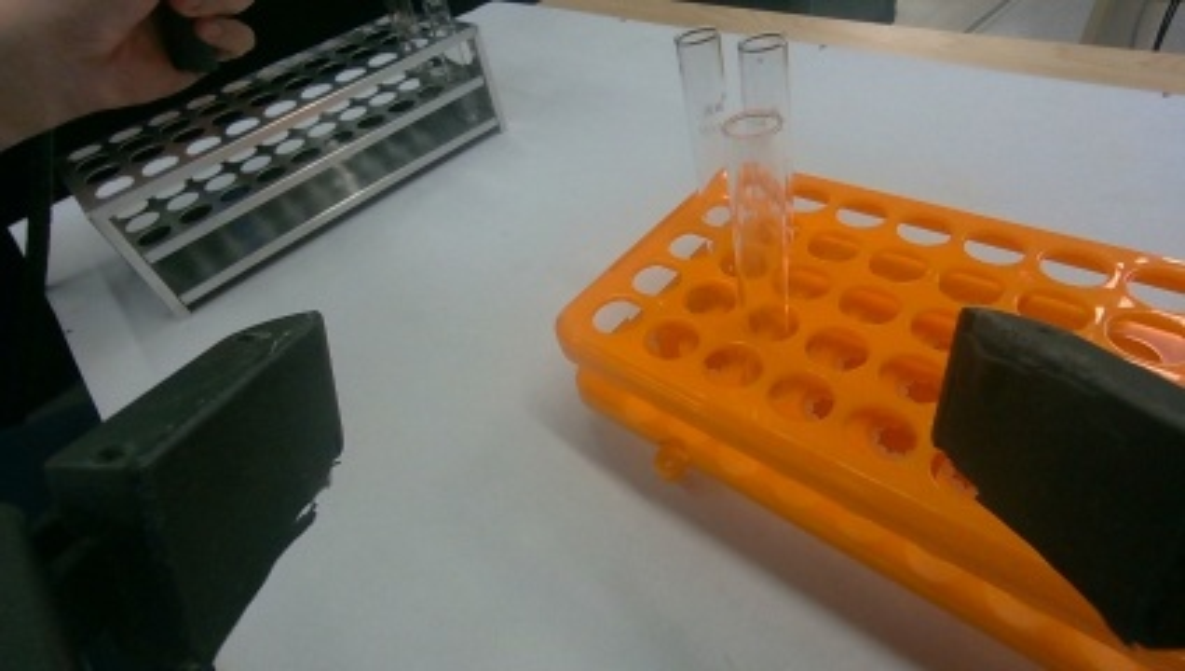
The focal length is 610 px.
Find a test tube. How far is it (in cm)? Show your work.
Position in the image: (764, 233)
Edges: (733, 221), (786, 218)
Apparent size = sqrt((786 - 733)^2 + (221 - 218)^2) = 53 px
True size: about 1.5 cm
Distance from the camera = focal length * true size / apparent size = 610 * 1.5 / 53 = 17.3 cm
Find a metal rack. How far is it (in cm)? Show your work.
Position in the image: (333, 149)
Edges: (110, 241), (486, 76)
Apparent size = sqrt((486 - 110)^2 + (241 - 76)^2) = 411 px
True size: about 23.9 cm
Distance from the camera = focal length * true size / apparent size = 610 * 23.9 / 411 = 35.5 cm
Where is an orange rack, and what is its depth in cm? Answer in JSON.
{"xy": [786, 406], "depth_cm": 17.5}
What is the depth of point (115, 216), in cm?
30.5
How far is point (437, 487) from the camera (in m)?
0.23
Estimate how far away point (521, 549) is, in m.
0.21
